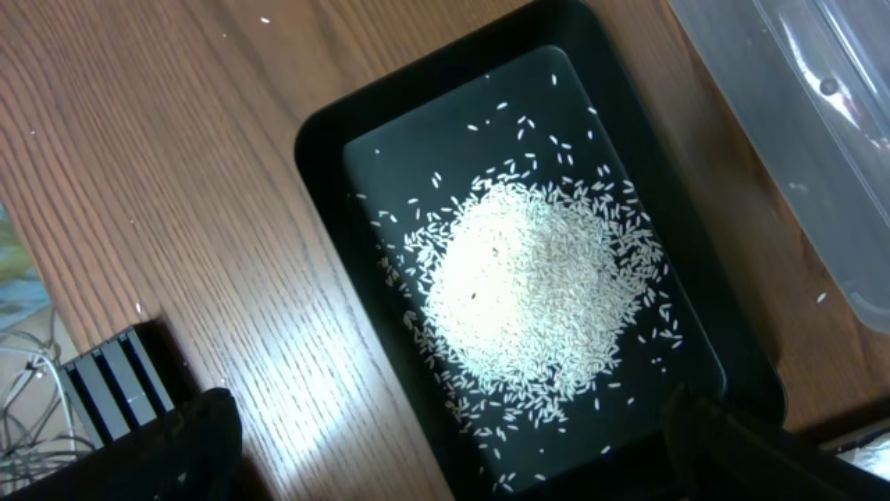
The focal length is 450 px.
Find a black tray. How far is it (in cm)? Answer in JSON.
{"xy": [387, 137], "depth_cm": 28.7}
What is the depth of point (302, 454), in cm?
29.4
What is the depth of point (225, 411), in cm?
9.5
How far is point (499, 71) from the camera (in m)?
0.283
